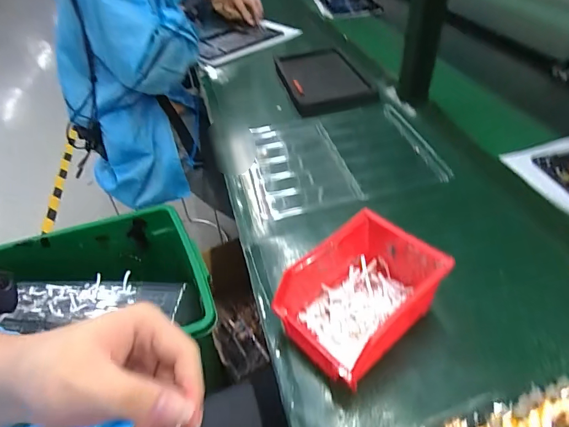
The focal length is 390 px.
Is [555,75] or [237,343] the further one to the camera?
[237,343]

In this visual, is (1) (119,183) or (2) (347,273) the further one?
(1) (119,183)

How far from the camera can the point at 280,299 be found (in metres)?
0.378

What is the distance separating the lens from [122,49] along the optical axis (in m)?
0.939

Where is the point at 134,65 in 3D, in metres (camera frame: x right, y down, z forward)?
(-0.353, -0.347, 0.917)

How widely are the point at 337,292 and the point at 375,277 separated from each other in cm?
4.8

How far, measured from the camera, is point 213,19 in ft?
3.825

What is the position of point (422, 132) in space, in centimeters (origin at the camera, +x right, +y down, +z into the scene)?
(23.0, -13.6, 65.4)

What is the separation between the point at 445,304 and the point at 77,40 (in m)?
1.056

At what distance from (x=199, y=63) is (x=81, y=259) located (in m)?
0.557

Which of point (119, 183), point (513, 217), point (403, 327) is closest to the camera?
point (403, 327)

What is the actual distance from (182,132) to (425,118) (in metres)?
0.685

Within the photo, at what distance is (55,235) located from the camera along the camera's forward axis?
775mm

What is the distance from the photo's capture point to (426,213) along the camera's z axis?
51.2 cm

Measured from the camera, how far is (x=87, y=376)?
0.678ft

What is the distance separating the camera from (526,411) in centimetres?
31.9

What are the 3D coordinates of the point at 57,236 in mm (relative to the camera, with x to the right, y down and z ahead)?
(-453, 47, 780)

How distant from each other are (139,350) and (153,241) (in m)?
0.613

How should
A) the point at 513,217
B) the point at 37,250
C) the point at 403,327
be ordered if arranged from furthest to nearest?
1. the point at 37,250
2. the point at 513,217
3. the point at 403,327

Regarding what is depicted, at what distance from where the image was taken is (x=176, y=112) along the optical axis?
1124 mm

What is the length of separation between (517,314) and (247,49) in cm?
91.6

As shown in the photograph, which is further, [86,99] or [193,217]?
[193,217]

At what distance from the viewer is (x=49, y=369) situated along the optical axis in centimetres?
20.9
